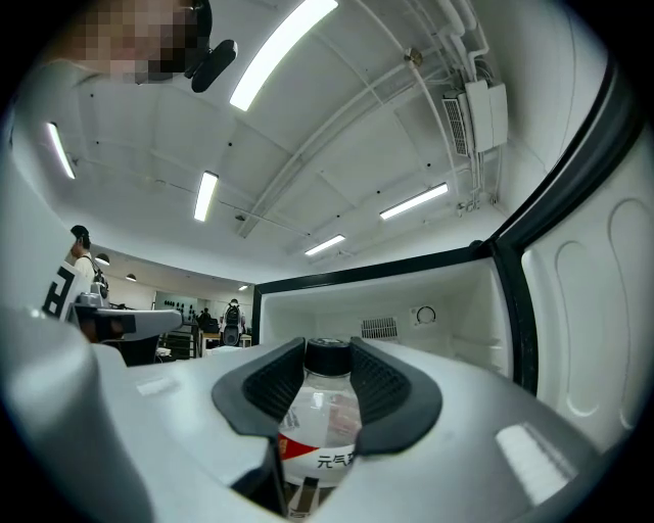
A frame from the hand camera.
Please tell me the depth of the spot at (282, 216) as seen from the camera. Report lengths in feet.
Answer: 11.8
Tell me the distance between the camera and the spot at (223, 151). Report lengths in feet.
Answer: 6.5
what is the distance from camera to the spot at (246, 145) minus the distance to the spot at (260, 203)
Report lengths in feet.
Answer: -3.4
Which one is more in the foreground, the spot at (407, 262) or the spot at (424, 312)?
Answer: spot at (407, 262)
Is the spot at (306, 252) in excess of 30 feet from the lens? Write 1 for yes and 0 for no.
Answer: 0
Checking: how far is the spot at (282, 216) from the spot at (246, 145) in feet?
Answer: 5.9
